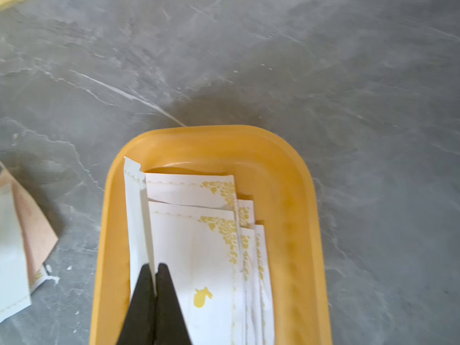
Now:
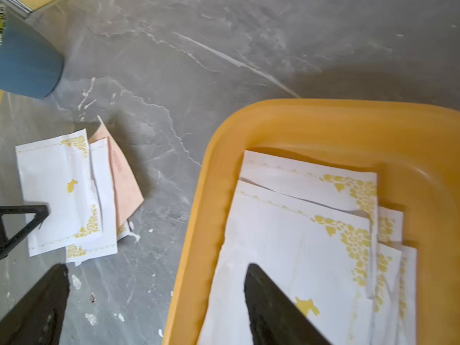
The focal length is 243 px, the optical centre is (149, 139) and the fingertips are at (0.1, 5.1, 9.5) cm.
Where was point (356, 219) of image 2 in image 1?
[225, 213]
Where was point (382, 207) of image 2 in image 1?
[240, 200]
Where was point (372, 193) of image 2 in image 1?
[233, 190]
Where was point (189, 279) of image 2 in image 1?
[105, 304]
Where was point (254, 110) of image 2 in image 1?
[141, 140]
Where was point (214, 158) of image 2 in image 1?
[114, 186]
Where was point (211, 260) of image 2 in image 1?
[126, 280]
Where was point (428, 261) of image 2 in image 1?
[270, 232]
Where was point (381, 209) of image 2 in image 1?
[239, 201]
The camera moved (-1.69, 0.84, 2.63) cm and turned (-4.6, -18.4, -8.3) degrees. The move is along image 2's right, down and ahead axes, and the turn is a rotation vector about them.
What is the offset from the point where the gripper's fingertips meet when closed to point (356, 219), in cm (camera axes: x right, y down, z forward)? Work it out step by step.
In image 1: (225, 213)
Lens distortion: small
Without the rotation = (225, 213) rotated by (4.6, 18.4, 8.3) degrees = (308, 220)
Disparity in x = 308 − 356 = -48 px
Pixels from centre = 308 − 149 = 159 px
Depth = (focal length × move right − pixels from centre × move ahead) ÷ disparity = (243 × (-1.69) − 159 × 2.63) ÷ (-48) = (-410.67 − 418.17) ÷ (-48) = -828.84 ÷ (-48) = 17.3 cm
Right of the camera ≈ 14.7 cm
Down from the camera ≈ 5.3 cm
From the fingertips = (right, down, depth) − fingertips = (14.7, 5.3, 17.3) − (0.1, 5.1, 9.5) = (14.6, 0.2, 7.8) cm
Is that point where the fingertips would close? no
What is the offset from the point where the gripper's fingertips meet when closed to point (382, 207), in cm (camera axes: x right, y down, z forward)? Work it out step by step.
In image 1: (240, 200)
Lens distortion: small
Without the rotation = (240, 200) rotated by (4.6, 18.4, 8.3) degrees = (330, 210)
Disparity in x = 330 − 382 = -52 px
Pixels from centre = 330 − 149 = 181 px
Depth = (focal length × move right − pixels from centre × move ahead) ÷ disparity = (243 × (-1.69) − 181 × 2.63) ÷ (-52) = (-410.67 − 476.03) ÷ (-52) = -886.7 ÷ (-52) = 17.1 cm
Right of the camera ≈ 16.4 cm
Down from the camera ≈ 4.5 cm
From the fingertips = (right, down, depth) − fingertips = (16.4, 4.5, 17.1) − (0.1, 5.1, 9.5) = (16.3, -0.6, 7.6) cm
Is that point where the fingertips would close? no
